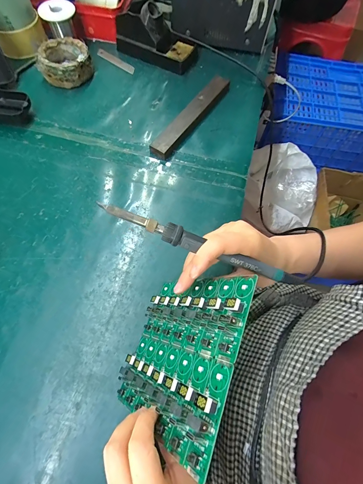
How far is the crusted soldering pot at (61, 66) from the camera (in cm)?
46.3
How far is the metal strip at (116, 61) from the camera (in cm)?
49.8
